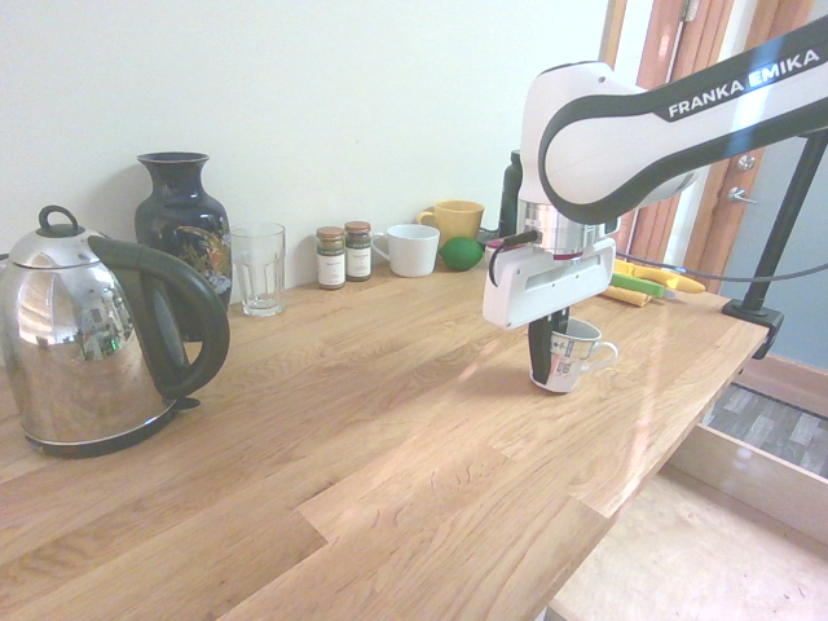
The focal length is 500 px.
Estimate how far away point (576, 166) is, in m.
0.39
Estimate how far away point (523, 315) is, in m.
0.54
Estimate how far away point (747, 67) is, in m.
0.32
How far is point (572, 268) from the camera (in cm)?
57.7
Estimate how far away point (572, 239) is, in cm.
52.3
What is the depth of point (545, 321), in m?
0.58
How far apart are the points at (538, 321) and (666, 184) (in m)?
0.22
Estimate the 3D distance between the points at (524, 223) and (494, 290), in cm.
8.3
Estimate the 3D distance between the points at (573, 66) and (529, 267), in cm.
19.2
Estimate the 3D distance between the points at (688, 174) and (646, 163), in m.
0.10
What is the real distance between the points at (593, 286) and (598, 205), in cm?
23.5
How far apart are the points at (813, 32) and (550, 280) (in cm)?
30.0
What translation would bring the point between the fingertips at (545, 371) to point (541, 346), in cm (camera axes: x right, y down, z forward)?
-1.2, -3.4, -2.9
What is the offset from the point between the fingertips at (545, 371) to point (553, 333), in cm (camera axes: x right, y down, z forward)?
0.1, -5.0, -3.3
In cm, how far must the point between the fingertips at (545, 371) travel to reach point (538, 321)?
8.0
